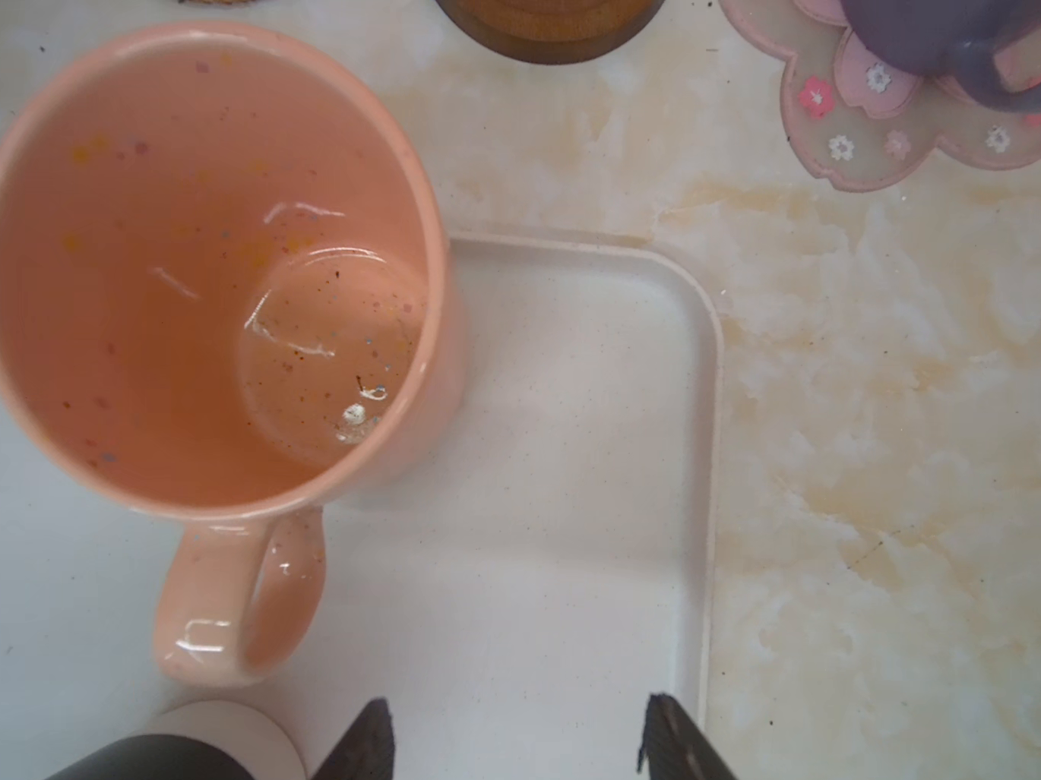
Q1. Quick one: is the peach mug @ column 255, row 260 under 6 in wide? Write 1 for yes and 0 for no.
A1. 1

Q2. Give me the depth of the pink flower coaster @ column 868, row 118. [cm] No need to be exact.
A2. Its depth is about 21 cm.

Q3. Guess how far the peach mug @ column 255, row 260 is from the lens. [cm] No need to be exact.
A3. Looks like 17 cm.

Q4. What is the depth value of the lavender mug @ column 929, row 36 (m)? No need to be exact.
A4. I'd say 0.18 m.

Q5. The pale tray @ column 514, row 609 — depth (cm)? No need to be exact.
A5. The camera is 19 cm from the pale tray @ column 514, row 609.

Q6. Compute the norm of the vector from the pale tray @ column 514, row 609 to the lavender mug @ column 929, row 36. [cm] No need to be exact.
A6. Roughly 25 cm.

